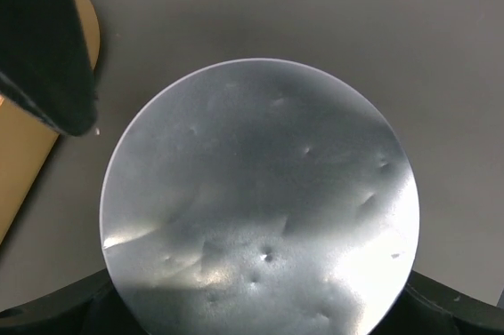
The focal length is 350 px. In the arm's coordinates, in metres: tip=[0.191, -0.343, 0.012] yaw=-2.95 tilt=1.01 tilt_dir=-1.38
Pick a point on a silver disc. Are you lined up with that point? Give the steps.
Silver disc: at (260, 206)
Where the gripper would land if lowered vertically: (257, 249)
Error right in the picture ≈ 0.002 m
Error up in the picture ≈ 0.010 m
Picture right, in the arm's axes = (cos(yaw), sin(yaw)) = (cos(-2.95), sin(-2.95)) = (-0.982, -0.190)
Picture up, in the arm's axes = (-sin(yaw), cos(yaw)) = (0.190, -0.982)
Move = error right × picture right + error up × picture up = 0.002 × (-0.982, -0.190) + 0.010 × (0.190, -0.982) = (0.000, -0.010) m
New position = tip + move = (0.191, -0.343) + (0.000, -0.010) = (0.191, -0.353) m
Length of the move = √(0.000² + (-0.010)²) = 0.010 m
Lined up (within 0.02 m)? 0.010 < 0.02, so yes
